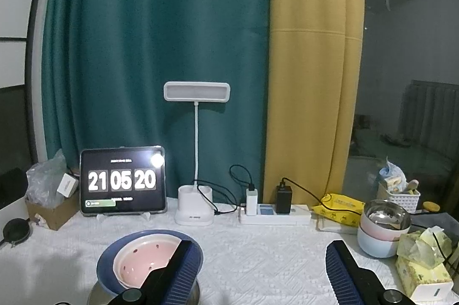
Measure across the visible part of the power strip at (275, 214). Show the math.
Real size: about 19.1 cm
Edges: (238, 214), (310, 214)
Size in pixels = 310 - 238 = 72 px
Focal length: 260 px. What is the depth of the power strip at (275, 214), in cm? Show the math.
Depth = focal length * real size / size in pixels = 260 * 19.1 / 72 = 69.0 cm
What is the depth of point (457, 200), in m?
1.09
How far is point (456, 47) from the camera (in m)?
0.88
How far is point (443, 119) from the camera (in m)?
1.04
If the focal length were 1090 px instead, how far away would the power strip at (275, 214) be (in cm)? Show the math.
Depth = focal length * real size / size in pixels = 1090 * 19.1 / 72 = 289.2 cm
